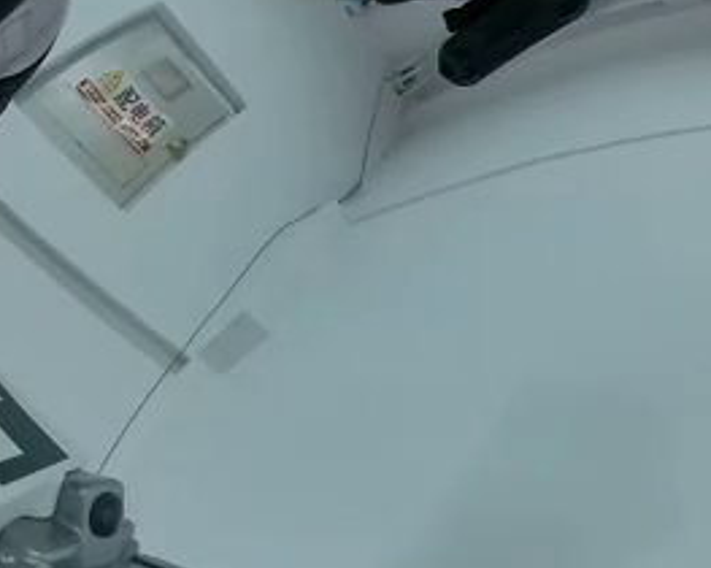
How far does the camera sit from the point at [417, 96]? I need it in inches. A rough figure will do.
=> 76in
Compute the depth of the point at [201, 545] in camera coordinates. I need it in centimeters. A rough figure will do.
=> 72cm
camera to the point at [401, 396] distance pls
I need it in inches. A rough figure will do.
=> 25in
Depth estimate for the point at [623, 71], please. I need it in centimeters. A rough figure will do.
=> 114cm
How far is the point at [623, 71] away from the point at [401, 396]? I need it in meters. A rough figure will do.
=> 1.26m
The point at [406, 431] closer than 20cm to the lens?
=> No
